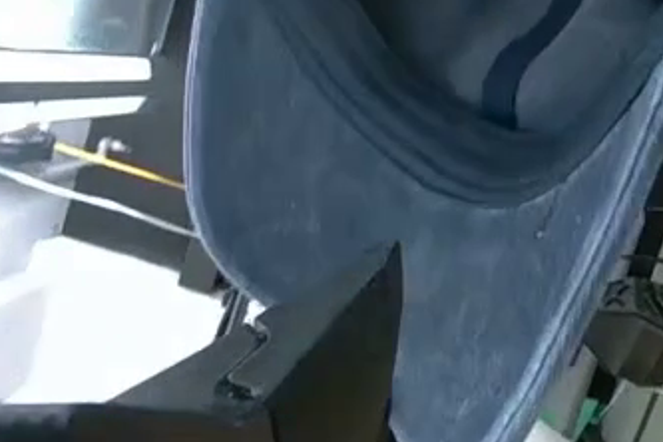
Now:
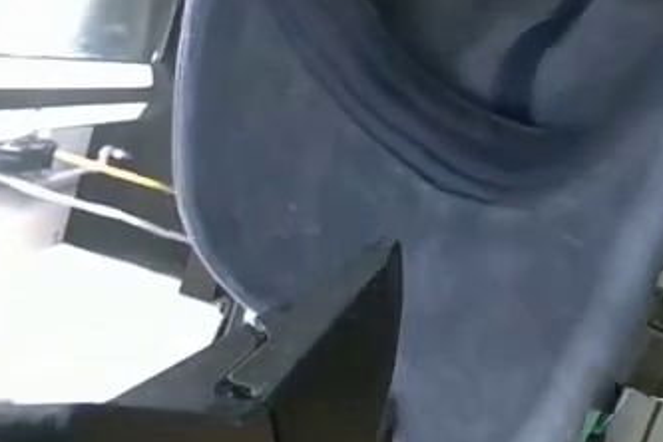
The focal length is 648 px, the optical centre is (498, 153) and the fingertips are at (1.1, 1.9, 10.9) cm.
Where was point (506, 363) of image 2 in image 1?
[489, 350]
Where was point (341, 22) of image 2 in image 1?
[339, 33]
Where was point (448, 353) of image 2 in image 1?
[437, 341]
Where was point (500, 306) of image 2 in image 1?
[484, 298]
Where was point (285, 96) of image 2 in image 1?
[287, 102]
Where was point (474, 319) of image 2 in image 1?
[461, 310]
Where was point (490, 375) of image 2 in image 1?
[475, 360]
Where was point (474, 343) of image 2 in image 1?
[460, 331]
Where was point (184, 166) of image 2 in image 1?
[193, 168]
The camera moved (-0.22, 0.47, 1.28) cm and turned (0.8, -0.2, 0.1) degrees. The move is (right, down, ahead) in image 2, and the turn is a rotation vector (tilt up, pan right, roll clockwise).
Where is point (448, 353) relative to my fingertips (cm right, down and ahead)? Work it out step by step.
In image 1: (437, 341)
Lens distortion: small
With the camera's turn undone = (437, 341) rotated by (-0.8, 0.2, -0.1) degrees = (439, 351)
Shift in x = 439 - 448 = -9 px, too small to triangulate
Depth by eye ≈ 16.3 cm
Right of the camera = (x - centre x) * depth / focal length = (448 - 498) * 16.3 / 648 = -1.3 cm
Down from the camera = (y - centre y) * depth / focal length = (353 - 153) * 16.3 / 648 = 5.0 cm
From the fingertips = (right, down, depth) - fingertips = (-1.3, 5.0, 16.3) - (1.1, 1.9, 10.9) = (-2.4, 3.1, 5.4) cm
Between the fingers? no
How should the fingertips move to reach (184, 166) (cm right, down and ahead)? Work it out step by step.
In image 1: (193, 168)
Lens distortion: small, but the shift is too small to rely on once the turn is undone
Depth by eye ≈ 21.1 cm
Right of the camera = (x - centre x) * depth / focal length = (184 - 498) * 21.1 / 648 = -10.2 cm
Down from the camera = (y - centre y) * depth / focal length = (166 - 153) * 21.1 / 648 = 0.4 cm
From the fingertips = (right, down, depth) - fingertips = (-10.2, 0.4, 21.1) - (1.1, 1.9, 10.9) = (-11.3, -1.5, 10.2) cm
Between the fingers? no
